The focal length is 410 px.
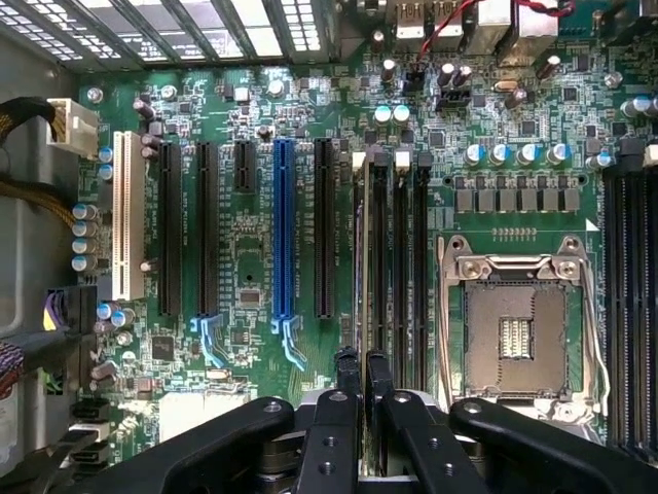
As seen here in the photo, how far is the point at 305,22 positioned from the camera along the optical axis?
0.571 feet

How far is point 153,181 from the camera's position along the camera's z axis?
0.706ft

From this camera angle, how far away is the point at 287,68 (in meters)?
0.213

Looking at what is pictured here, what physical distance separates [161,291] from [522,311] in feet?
0.596

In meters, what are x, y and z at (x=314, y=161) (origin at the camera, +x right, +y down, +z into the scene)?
(-0.007, -0.046, 0.204)

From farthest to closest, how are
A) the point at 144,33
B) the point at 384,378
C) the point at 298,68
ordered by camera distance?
1. the point at 298,68
2. the point at 144,33
3. the point at 384,378

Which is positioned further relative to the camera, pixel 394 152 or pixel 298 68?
pixel 298 68

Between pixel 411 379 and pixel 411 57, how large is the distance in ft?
0.537

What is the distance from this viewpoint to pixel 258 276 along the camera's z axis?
21.2 centimetres

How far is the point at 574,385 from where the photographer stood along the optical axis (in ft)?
0.651

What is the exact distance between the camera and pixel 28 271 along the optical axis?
19.5 centimetres

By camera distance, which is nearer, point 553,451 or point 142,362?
point 553,451

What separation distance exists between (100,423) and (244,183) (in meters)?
0.149

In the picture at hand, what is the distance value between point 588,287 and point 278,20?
0.622 feet

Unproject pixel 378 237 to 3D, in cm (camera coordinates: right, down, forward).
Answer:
(2.5, -0.7, 20.4)

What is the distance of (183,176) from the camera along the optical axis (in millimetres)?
216

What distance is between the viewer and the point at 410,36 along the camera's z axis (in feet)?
0.633
